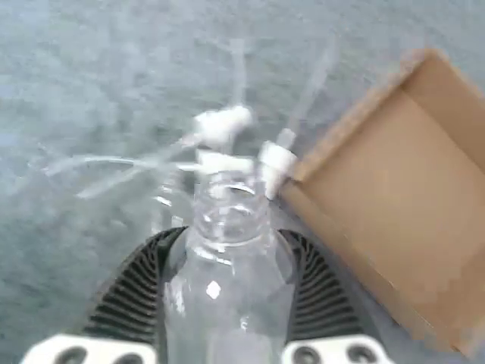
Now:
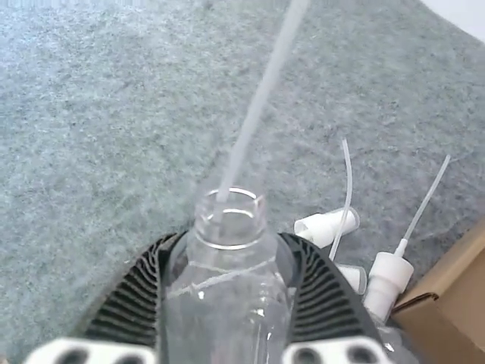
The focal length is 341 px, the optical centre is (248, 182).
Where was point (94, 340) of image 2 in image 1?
on the gripper
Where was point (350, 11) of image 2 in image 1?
out of view
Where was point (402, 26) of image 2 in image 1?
out of view
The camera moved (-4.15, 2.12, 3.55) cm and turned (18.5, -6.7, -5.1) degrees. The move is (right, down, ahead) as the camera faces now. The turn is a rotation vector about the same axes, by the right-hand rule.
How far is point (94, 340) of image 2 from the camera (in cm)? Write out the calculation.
Same point in image 1: it moves with the camera, so can't triangulate
Depth: about 7.8 cm
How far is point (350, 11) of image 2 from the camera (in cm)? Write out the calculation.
Same point in image 1: out of view, so can't triangulate
Depth: about 39.0 cm
